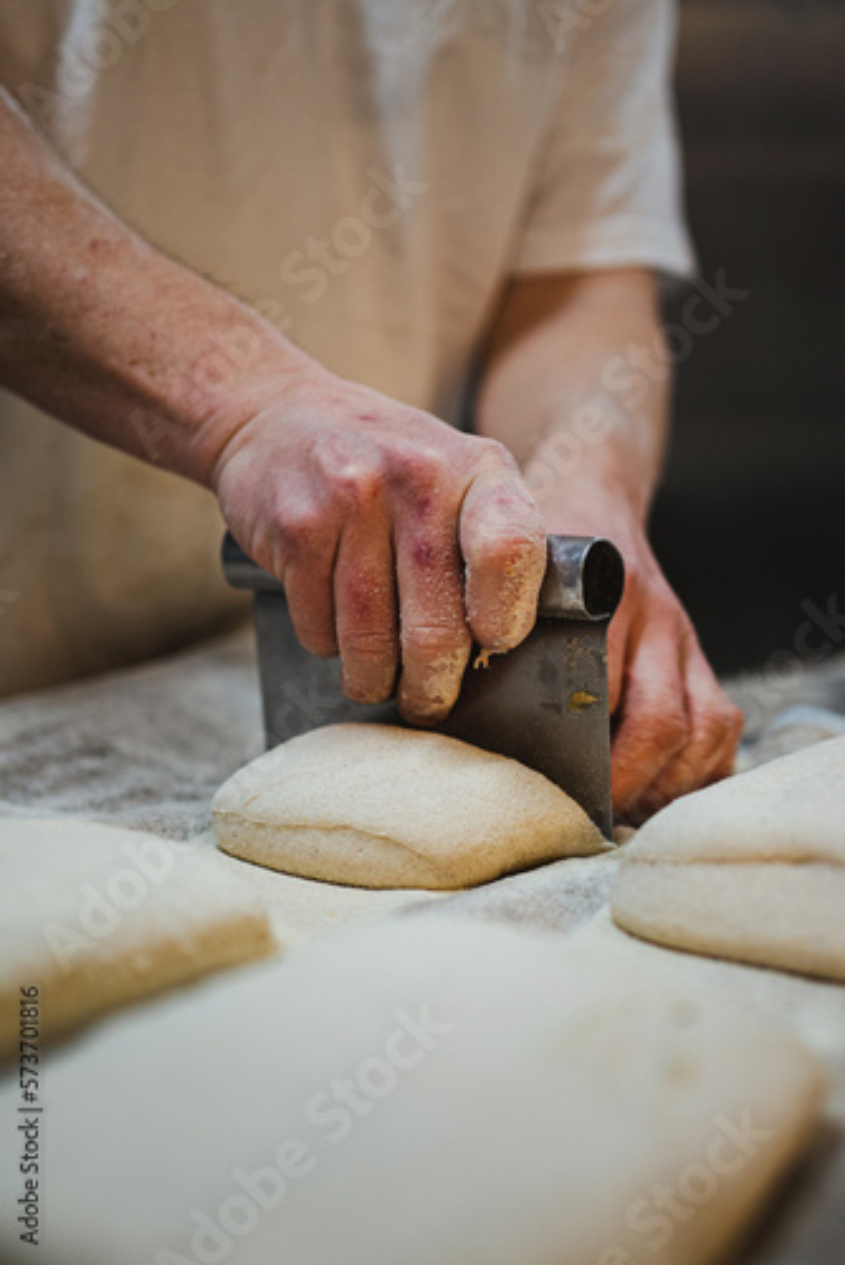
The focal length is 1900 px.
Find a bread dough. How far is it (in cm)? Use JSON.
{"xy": [395, 810], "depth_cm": 71.1}
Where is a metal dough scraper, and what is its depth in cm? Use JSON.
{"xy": [492, 697], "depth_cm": 75.3}
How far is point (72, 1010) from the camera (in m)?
0.60
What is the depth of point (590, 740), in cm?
74.1
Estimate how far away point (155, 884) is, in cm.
63.6
